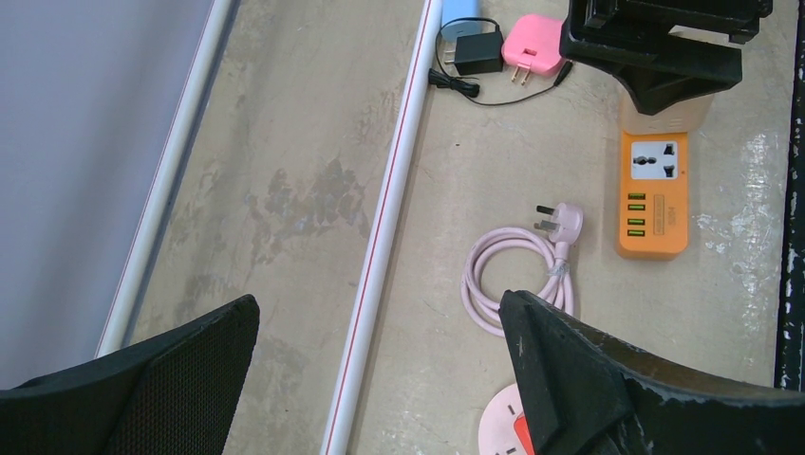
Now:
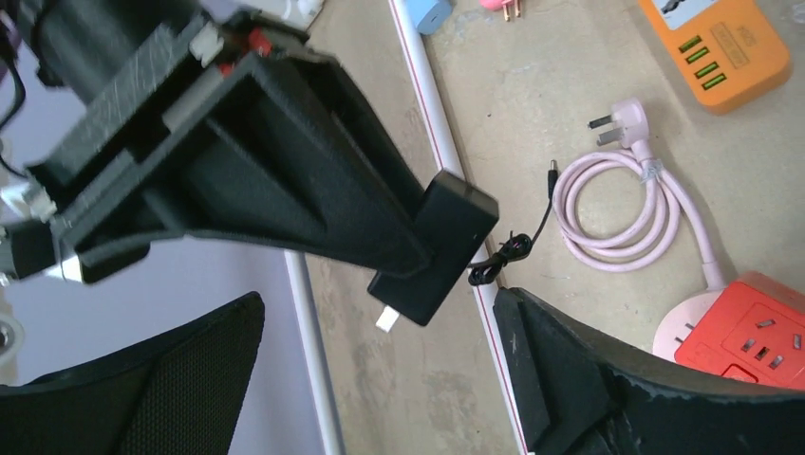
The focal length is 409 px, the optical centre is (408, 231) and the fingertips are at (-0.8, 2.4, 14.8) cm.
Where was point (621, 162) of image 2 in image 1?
[541, 249]
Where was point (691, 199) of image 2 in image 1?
[573, 306]
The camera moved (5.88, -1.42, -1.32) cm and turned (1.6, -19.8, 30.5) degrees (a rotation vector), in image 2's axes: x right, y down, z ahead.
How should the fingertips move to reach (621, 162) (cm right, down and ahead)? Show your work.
Match in image 1: (541, 249)
Lens distortion: small
Corrected for the turn = (541, 249) rotated by (-1.6, 19.8, -30.5) degrees = (709, 139)
Shift in x = 709 - 621 = 88 px
Pixels from centre = 709 - 408 = 301 px
Depth = (focal length * move right - pixels from centre * move ahead) / shift = (409 * 5.88 - 301 * (-1.32)) / 88 = (2404.92 - (-397.32)) / 88 = 2802.24 / 88 = 31.8 cm
Right of the camera = (x - centre x) * depth / focal length = (621 - 408) * 31.8 / 409 = 16.6 cm
Down from the camera = (y - centre y) * depth / focal length = (162 - 231) * 31.8 / 409 = -5.4 cm
From the fingertips = (right, down, depth) - fingertips = (16.6, -5.4, 31.8) - (-0.8, 2.4, 14.8) = (17.4, -7.8, 17.0) cm
Would the fingertips close on that exact spot? no
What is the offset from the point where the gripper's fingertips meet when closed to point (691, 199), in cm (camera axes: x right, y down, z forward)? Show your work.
Match in image 1: (573, 306)
Lens distortion: small
Corrected for the turn = (573, 306) rotated by (-1.6, 19.8, -30.5) degrees = (792, 176)
Shift in x = 792 - 691 = 101 px
Pixels from centre = 792 - 408 = 384 px
Depth = (focal length * move right - pixels from centre * move ahead) / shift = (409 * 5.88 - 384 * (-1.32)) / 101 = (2404.92 - (-506.88)) / 101 = 2911.8 / 101 = 28.8 cm
Right of the camera ~ 20.2 cm
Down from the camera ~ -2.3 cm
From the fingertips = (right, down, depth) - fingertips = (20.2, -2.3, 28.8) - (-0.8, 2.4, 14.8) = (21.0, -4.7, 14.0) cm
Would the fingertips close on that exact spot? no
